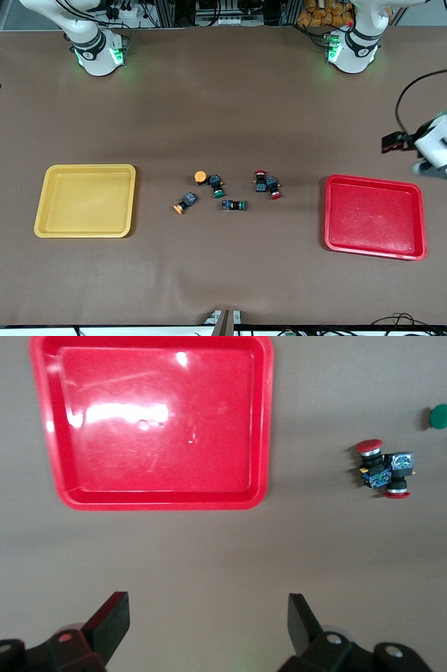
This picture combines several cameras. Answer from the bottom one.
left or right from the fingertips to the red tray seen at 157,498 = left
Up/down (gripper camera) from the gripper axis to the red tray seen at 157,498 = up
